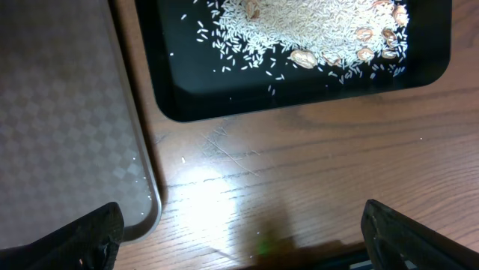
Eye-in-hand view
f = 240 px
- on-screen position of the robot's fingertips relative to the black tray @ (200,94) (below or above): below
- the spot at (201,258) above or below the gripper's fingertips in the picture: below
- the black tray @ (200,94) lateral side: left
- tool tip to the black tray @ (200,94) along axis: 18 cm
